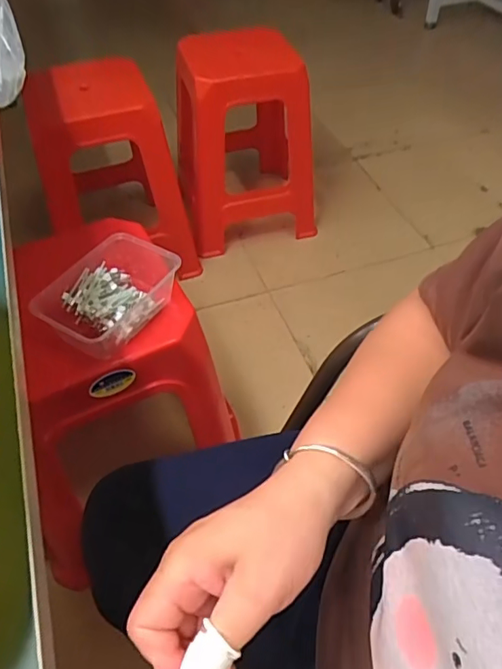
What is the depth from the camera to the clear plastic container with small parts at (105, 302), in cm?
67.1
